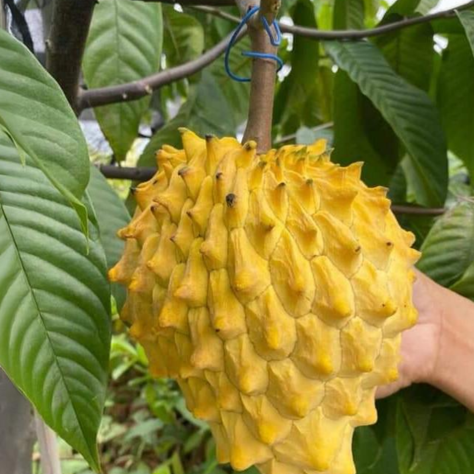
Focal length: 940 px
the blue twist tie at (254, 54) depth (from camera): 57 cm
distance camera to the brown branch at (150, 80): 71 cm
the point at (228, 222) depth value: 57 cm
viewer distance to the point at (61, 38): 62 cm
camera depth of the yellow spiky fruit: 56 cm
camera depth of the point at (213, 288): 57 cm
